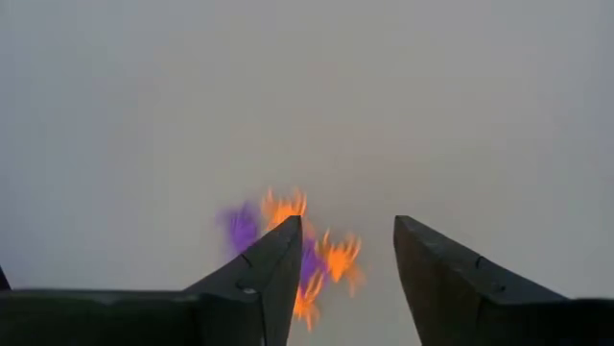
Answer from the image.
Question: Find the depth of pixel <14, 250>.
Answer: Approx. 7.8 inches

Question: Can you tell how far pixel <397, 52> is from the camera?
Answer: Approx. 6.8 inches

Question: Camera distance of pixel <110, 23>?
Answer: Approx. 7.7 inches

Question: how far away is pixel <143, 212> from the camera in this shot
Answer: Approx. 7.4 inches

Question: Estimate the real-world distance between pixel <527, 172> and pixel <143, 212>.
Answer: Approx. 8.6 inches

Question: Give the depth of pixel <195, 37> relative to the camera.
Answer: Approx. 7.4 inches

